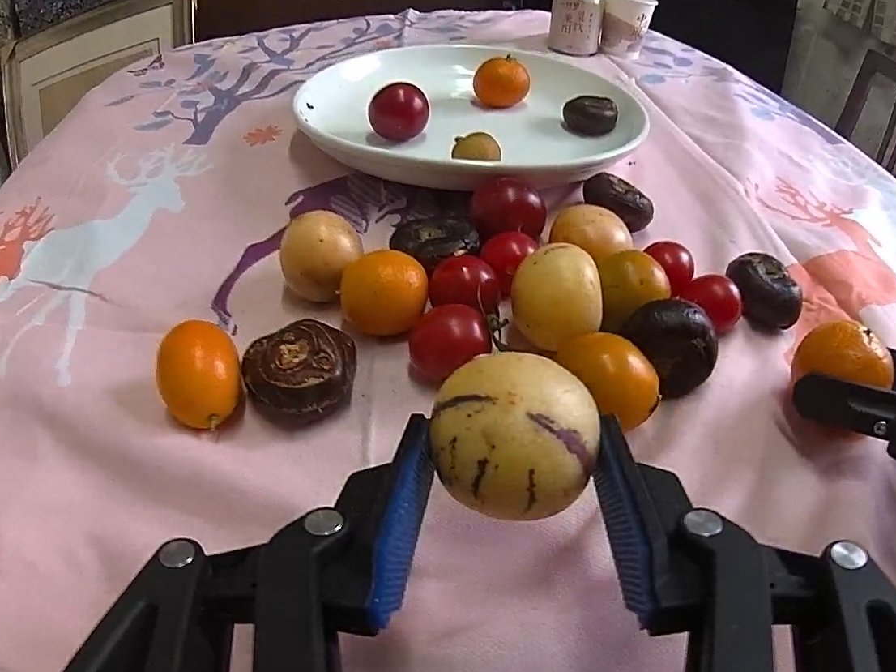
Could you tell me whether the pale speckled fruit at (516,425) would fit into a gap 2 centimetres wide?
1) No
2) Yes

1) No

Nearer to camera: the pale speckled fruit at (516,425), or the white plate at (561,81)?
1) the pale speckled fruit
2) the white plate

1) the pale speckled fruit

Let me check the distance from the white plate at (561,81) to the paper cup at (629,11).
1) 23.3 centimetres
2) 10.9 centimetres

1) 23.3 centimetres

